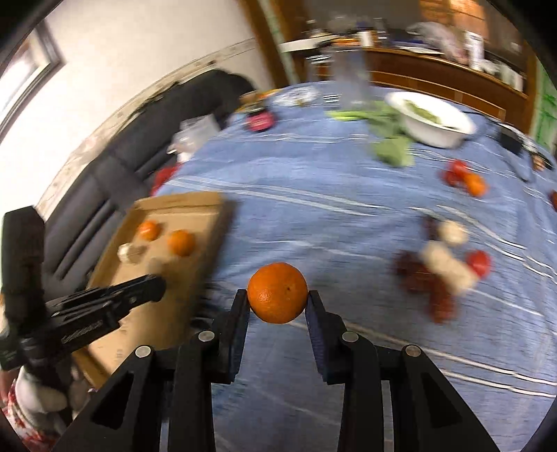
Query: The point at (295, 190) — depth in m? Digits only.
Result: 0.281
Query: Measure the straight-line distance from the point at (282, 81) to the point at (224, 203). Use m. Digits only.
Result: 1.414
Query: Measure how far the point at (268, 395) and the point at (319, 105) are from each other. Use m. Digits only.
Result: 0.537
Query: Which of the point at (268, 395) and the point at (278, 101) is at the front, depth-wise?
Result: point at (268, 395)
